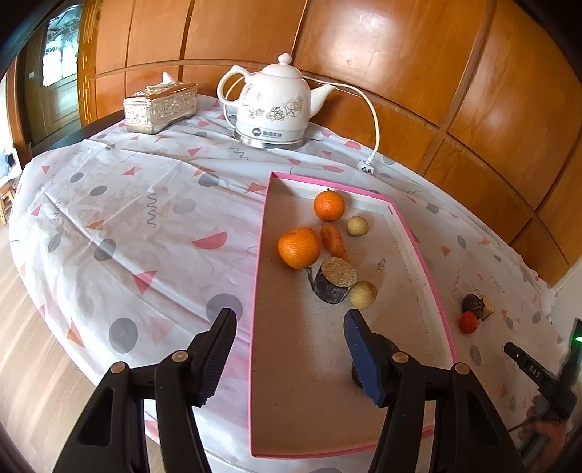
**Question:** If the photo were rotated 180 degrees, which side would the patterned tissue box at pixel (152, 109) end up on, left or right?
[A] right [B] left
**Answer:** [A]

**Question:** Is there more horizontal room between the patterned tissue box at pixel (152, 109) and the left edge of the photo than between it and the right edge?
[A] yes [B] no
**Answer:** [B]

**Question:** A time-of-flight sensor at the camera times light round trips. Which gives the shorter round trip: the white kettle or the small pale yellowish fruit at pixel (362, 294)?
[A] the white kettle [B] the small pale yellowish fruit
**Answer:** [B]

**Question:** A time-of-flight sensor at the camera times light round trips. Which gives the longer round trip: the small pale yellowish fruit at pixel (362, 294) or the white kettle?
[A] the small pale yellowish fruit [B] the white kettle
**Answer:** [B]

